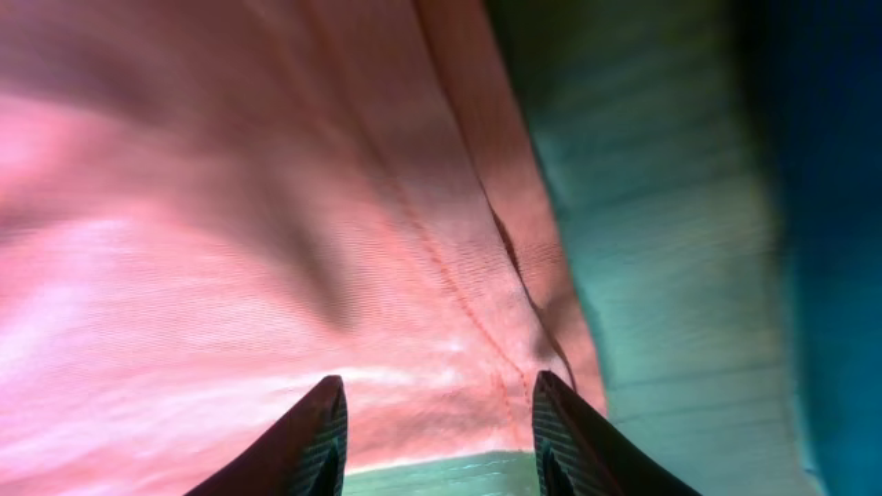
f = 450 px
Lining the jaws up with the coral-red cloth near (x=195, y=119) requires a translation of 3.5 cm left and 6.1 cm up.
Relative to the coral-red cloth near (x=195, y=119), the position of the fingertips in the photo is lower.
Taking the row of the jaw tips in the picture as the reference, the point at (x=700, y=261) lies above it.
